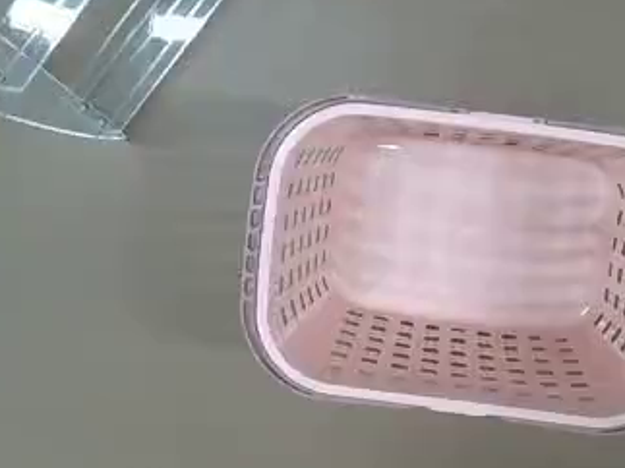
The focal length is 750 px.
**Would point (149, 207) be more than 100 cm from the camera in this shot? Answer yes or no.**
no

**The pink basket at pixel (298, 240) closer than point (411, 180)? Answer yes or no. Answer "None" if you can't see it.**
yes

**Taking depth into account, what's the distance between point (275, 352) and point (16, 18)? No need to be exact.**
38 cm

